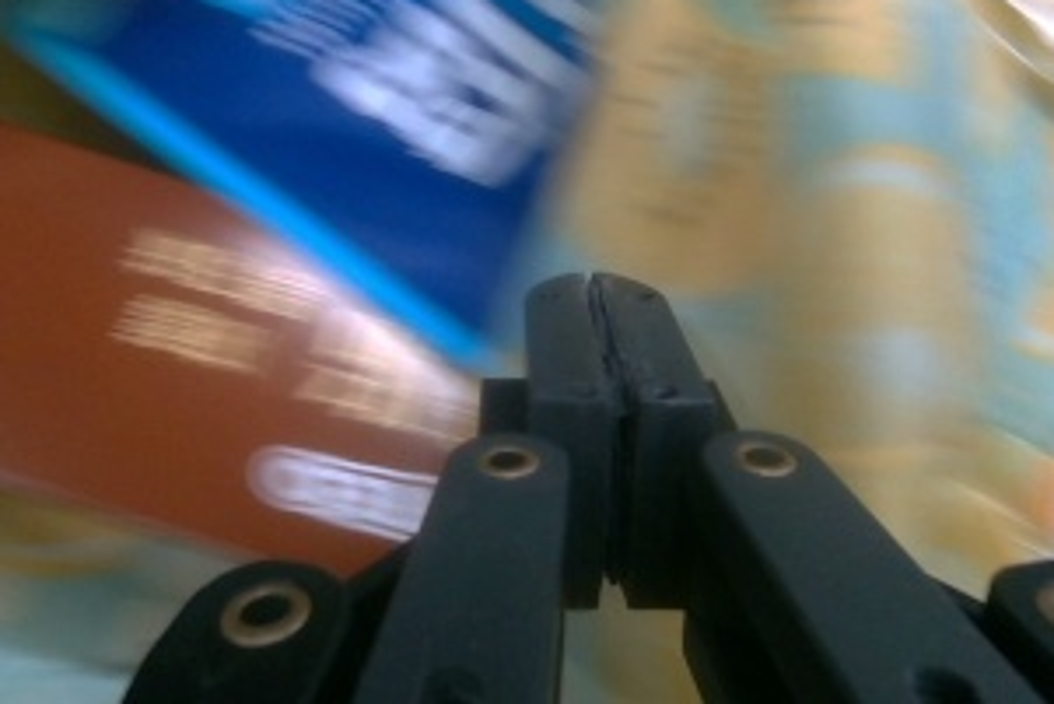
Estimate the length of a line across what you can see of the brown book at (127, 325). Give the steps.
Actual span ≈ 5.2 cm
Opposite edges: (78, 498), (170, 178)
Apparent span = sqrt((170 - 78)^2 + (498 - 178)^2) = 333 px
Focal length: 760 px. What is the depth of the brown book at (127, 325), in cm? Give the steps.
Depth = focal length * actual span / apparent span = 760 * 5.2 / 333 = 11.9 cm
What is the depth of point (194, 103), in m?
0.132
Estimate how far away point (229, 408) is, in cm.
11.4
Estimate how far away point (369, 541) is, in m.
0.110
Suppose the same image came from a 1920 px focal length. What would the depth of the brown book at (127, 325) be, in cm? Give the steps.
Depth = focal length * actual span / apparent span = 1920 * 5.2 / 333 = 30.0 cm
